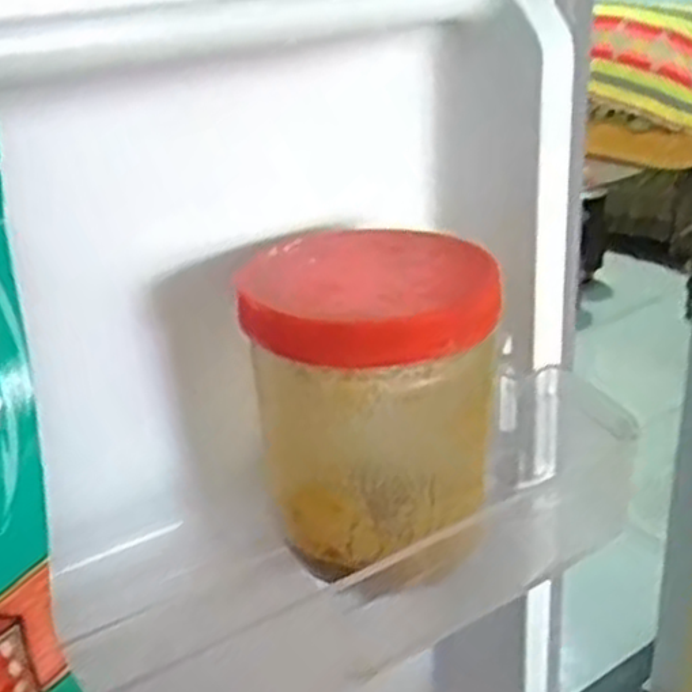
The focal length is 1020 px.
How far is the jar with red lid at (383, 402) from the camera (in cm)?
34.0
